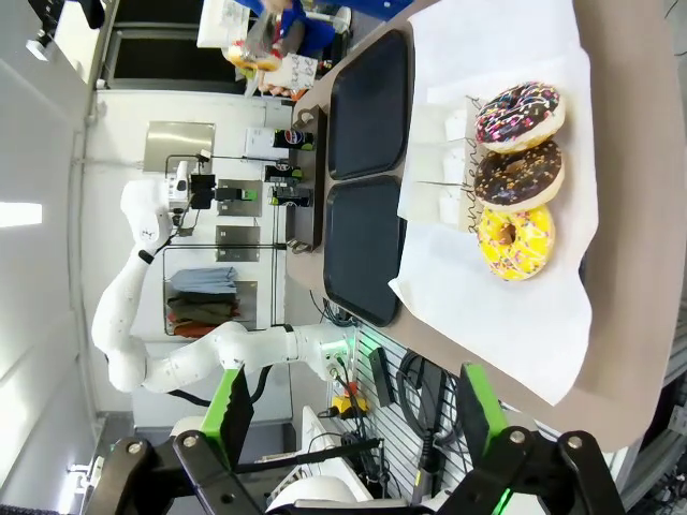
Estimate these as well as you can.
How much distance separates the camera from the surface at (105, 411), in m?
4.12 metres
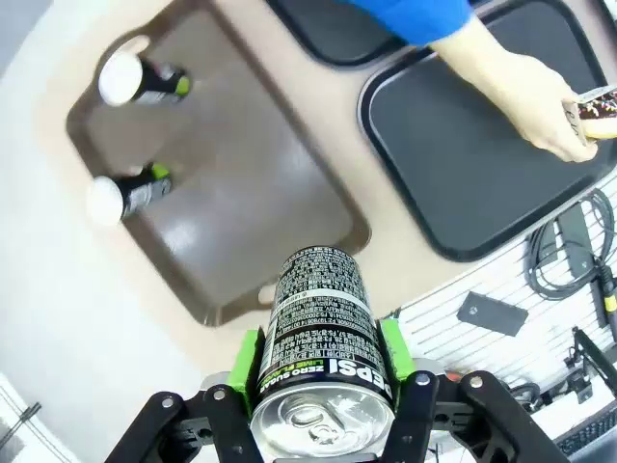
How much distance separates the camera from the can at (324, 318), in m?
0.12 metres
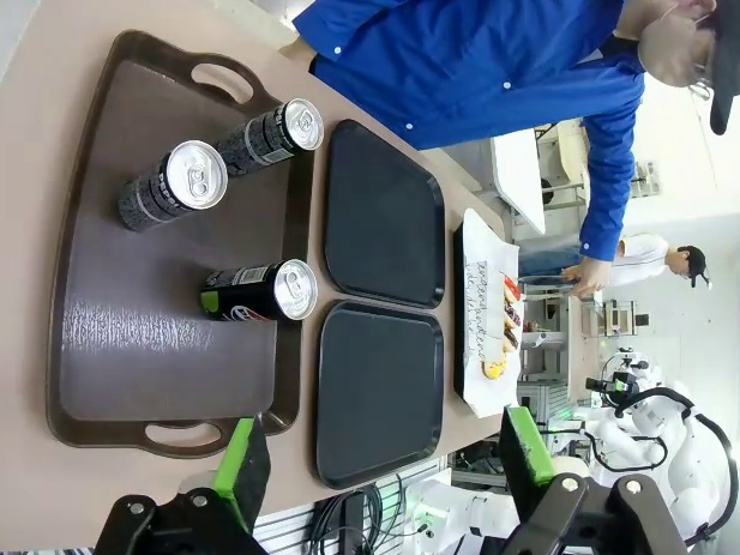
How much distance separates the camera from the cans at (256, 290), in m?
0.36 metres
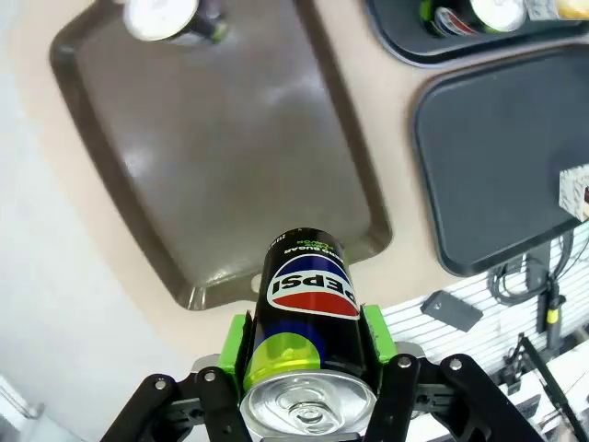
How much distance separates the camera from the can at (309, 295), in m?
0.13 metres
